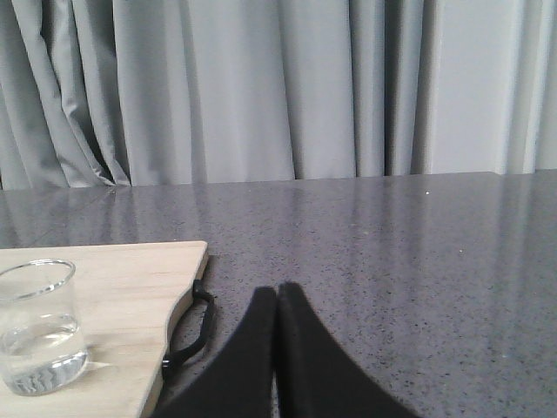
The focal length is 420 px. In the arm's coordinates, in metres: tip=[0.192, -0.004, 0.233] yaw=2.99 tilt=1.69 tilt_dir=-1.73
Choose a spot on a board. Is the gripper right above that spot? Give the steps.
Board: at (131, 288)
Going straight down, the gripper lands: below the image
Offset right in the image ≈ -0.131 m
Offset up in the image ≈ 0.221 m
Image right, in the arm's axes = (cos(yaw), sin(yaw)) = (cos(2.99), sin(2.99)) = (-0.989, 0.151)
Image up, in the arm's axes = (-sin(yaw), cos(yaw)) = (-0.151, -0.989)
Move = offset right × image right + offset up × image up = -0.131 × (-0.989, 0.151) + 0.221 × (-0.151, -0.989) = (0.096, -0.238) m
New position = tip + move = (0.192, -0.004) + (0.096, -0.238) = (0.288, -0.242) m
Length of the move = √(0.096² + (-0.238)²) = 0.257 m
Lined up (within 0.02 m)? 0.257 ≥ 0.02, so no
